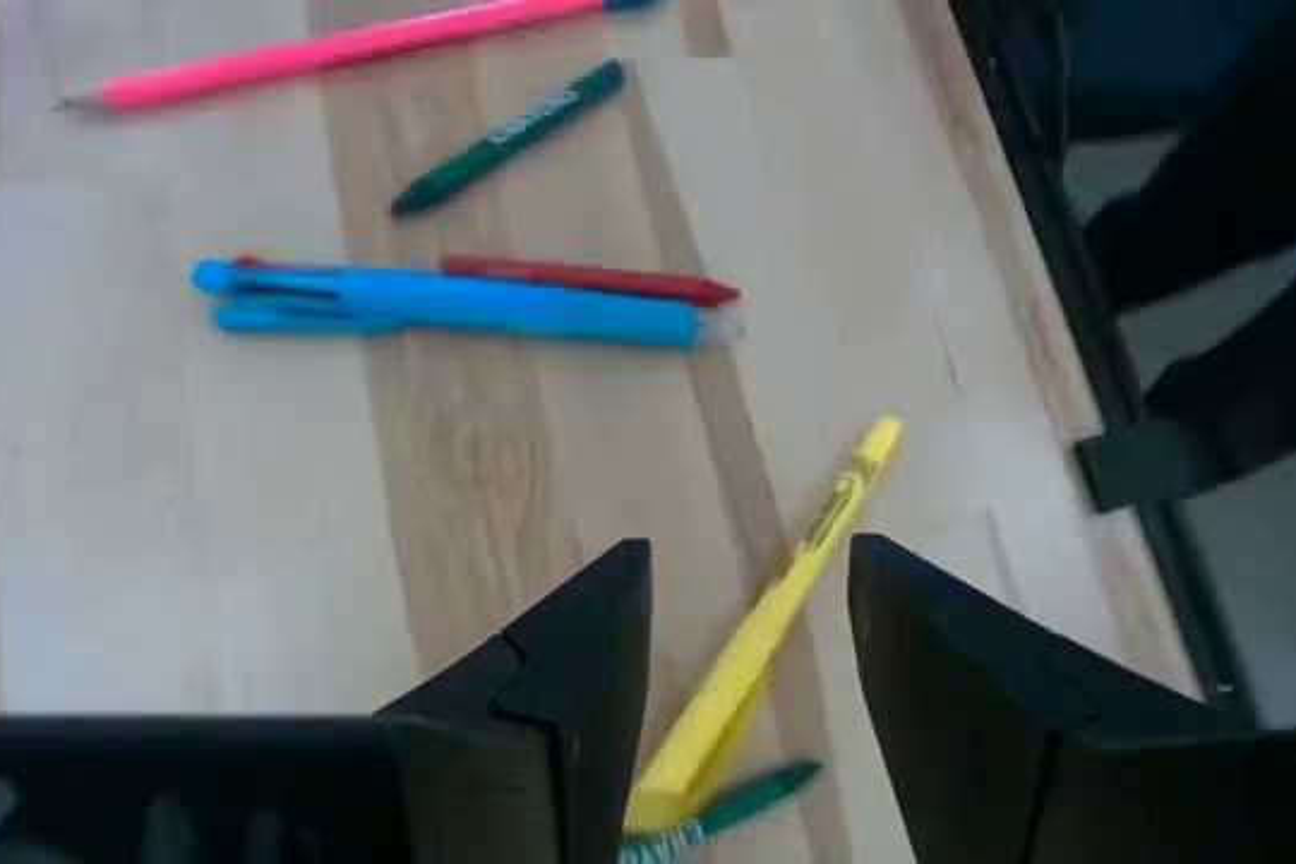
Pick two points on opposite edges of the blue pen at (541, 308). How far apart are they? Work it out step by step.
Real span ≈ 13.8 cm
Endpoints: (216, 296), (720, 315)
Span in the image = sqrt((720 - 216)^2 + (315 - 296)^2) = 504 px
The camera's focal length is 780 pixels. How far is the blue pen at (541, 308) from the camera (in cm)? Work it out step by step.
Distance = focal length * real span / span in the image = 780 * 13.8 / 504 = 21.4 cm
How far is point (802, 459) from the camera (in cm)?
23.6
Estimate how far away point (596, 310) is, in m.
0.22
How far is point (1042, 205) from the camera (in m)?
0.29
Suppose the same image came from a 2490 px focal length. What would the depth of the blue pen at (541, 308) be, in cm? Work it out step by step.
Distance = focal length * real span / span in the image = 2490 * 13.8 / 504 = 68.2 cm
